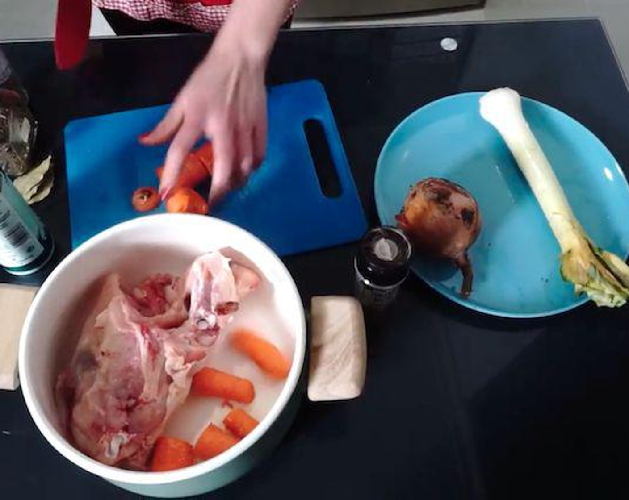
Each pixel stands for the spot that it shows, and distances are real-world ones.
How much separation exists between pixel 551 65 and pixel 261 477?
64 cm

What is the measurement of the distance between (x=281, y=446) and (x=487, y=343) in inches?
9.3

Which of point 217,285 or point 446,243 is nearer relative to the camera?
point 217,285

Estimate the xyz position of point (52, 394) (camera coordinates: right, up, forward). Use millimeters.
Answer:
(-213, -118, 531)

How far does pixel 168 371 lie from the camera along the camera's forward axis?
0.55 m

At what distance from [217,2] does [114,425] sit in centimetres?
56

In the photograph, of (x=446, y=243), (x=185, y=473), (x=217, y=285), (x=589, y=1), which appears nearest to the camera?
(x=185, y=473)

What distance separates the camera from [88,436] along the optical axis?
0.51 m

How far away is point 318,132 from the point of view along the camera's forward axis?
793 millimetres

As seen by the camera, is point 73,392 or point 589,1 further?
point 589,1

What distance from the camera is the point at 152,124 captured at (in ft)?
2.53

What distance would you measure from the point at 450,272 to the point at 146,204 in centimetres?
34

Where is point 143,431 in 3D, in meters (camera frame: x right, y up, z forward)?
(-0.14, -0.15, 0.53)

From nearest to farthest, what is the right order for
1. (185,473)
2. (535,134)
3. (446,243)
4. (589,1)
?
(185,473)
(446,243)
(535,134)
(589,1)

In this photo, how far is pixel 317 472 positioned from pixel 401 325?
170mm

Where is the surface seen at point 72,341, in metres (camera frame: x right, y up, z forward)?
(-0.21, -0.08, 0.57)

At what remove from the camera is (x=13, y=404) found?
629 mm

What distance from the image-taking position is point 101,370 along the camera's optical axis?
0.54 meters

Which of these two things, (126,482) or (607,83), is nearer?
(126,482)

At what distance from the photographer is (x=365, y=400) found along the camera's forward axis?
2.10 ft

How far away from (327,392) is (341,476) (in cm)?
14

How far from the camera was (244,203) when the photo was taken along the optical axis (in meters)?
0.73

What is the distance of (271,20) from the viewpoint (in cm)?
68
